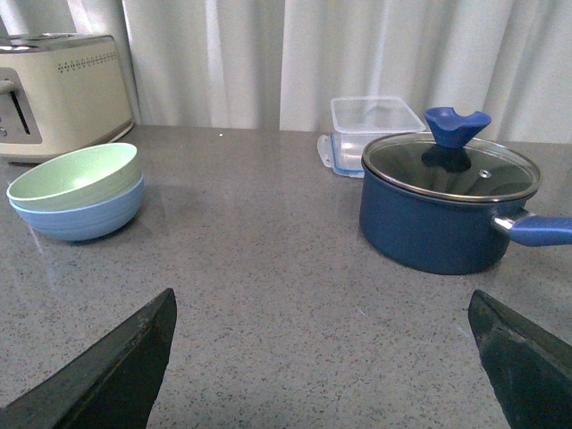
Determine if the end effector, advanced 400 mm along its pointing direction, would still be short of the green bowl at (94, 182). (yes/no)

No.

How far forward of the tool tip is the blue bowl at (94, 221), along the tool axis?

226 mm.

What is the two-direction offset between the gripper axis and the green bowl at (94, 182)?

190 mm left / 67 mm down.

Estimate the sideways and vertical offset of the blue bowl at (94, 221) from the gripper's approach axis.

199 mm left / 108 mm down.

